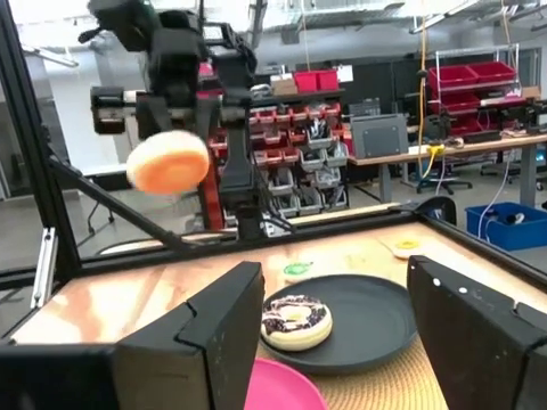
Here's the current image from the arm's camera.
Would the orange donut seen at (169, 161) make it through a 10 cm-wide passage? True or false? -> True
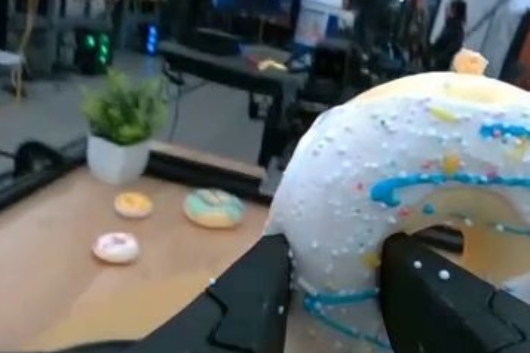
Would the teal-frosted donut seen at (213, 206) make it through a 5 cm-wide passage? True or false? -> False
